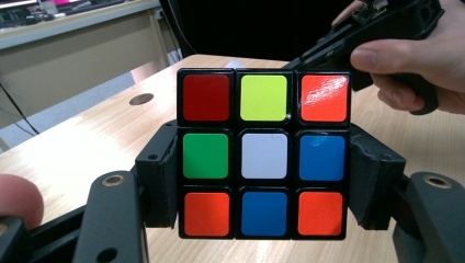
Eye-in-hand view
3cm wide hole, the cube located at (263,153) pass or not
no
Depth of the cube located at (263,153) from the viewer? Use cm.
8
